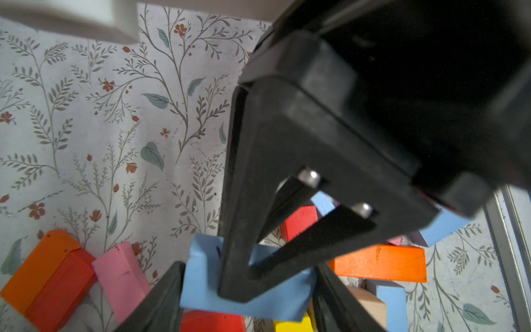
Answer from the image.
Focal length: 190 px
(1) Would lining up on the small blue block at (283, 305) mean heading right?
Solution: Yes.
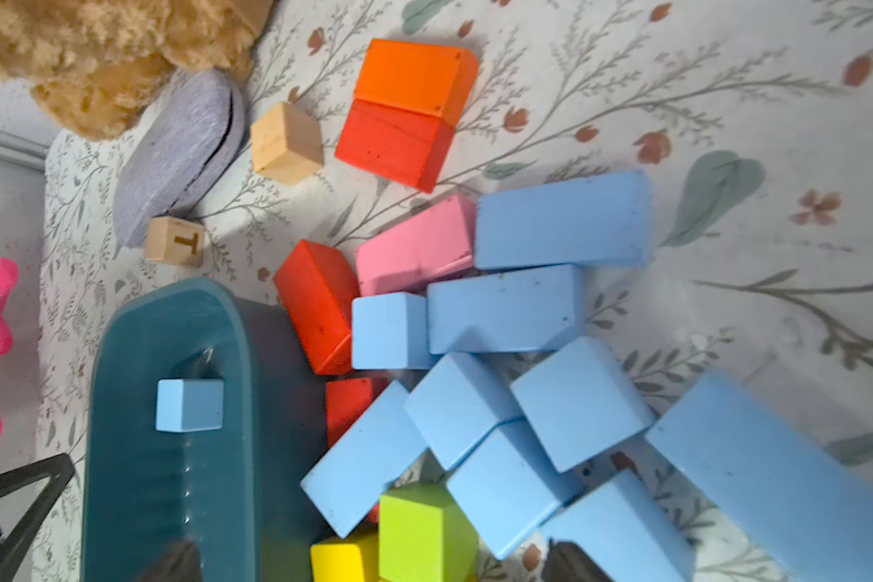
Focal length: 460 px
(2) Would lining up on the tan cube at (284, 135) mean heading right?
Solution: No.
